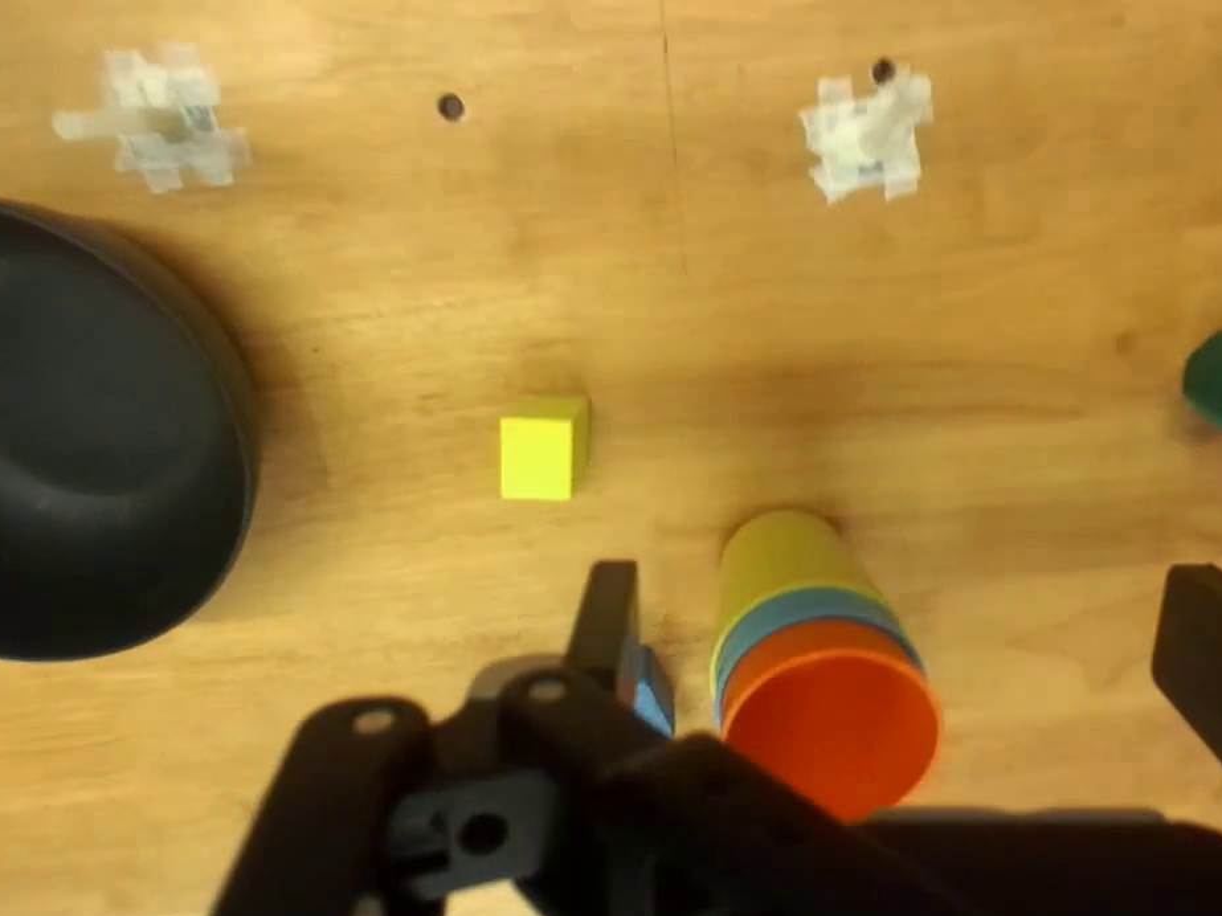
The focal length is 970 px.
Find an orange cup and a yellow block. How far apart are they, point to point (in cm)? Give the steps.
Orange cup: pixel (834, 719), depth: about 35.7 cm
Yellow block: pixel (546, 428), depth: about 37.7 cm
Offset in the image plane: about 15.4 cm
Depth offset = 37.7 - 35.7 = 2.0 cm
Straight-line distance = sqrt(offset in the image plane^2 + depth offset^2) = sqrt(15.4^2 + 2.0^2) = 15.5 cm
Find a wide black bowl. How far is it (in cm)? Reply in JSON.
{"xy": [57, 399], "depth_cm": 38.7}
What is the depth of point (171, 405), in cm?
39.1
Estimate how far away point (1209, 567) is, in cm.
15.1
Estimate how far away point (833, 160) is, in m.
0.370
